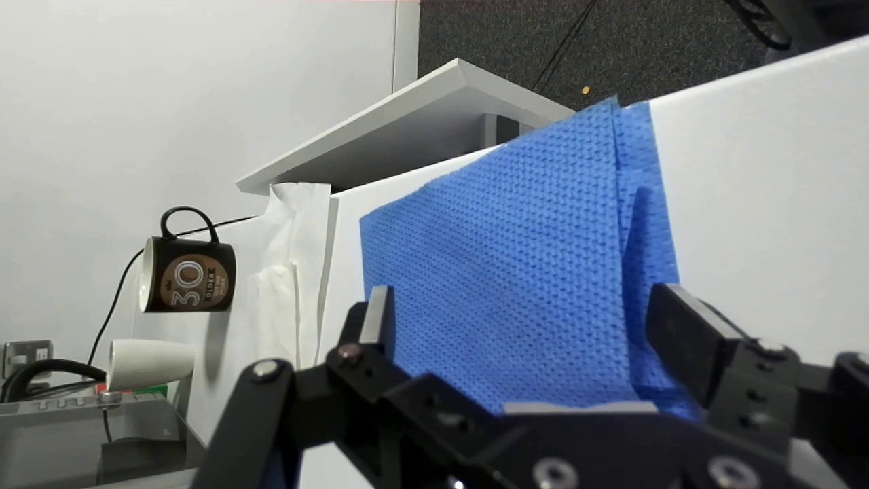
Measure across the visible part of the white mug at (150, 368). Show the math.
Real size ~ 6.4 cm
Edge pixels: (150, 339), (150, 386)
Apparent size = 386 - 339 = 47 px
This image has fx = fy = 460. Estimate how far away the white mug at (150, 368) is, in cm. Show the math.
Depth = focal length * real size / apparent size = 460 * 6.4 / 47 = 62.6 cm
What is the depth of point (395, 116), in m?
0.449
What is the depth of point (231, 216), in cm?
142.5
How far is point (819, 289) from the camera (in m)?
0.132
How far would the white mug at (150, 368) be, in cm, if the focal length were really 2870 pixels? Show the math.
Depth = focal length * real size / apparent size = 2870 * 6.4 / 47 = 390.8 cm
